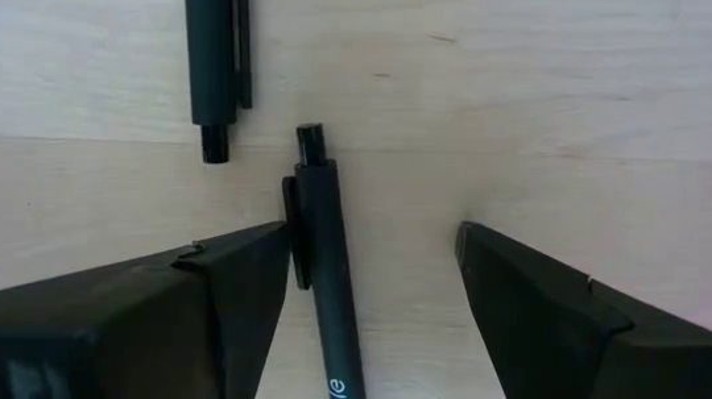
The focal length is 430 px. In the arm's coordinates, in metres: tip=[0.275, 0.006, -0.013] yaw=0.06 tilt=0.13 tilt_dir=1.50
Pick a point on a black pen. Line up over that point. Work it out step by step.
Black pen: pixel (328, 281)
Going straight down, the gripper lands at: (361, 238)
Offset right in the image ≈ -0.009 m
Offset up in the image ≈ -0.010 m
Image right, in the arm's axes = (cos(yaw), sin(yaw)) = (cos(0.06), sin(0.06)) = (0.998, 0.060)
Image up, in the arm's axes = (-sin(yaw), cos(yaw)) = (-0.060, 0.998)
Move = offset right × image right + offset up × image up = -0.009 × (0.998, 0.060) + (-0.010) × (-0.060, 0.998) = (-0.008, -0.011) m
Target = tip + move = (0.275, 0.006) + (-0.008, -0.011) = (0.267, -0.005) m
Length of the move = √((-0.008)² + (-0.011)²) = 0.014 m
Lined up already (within 0.02 m)? 0.014 < 0.02, so yes
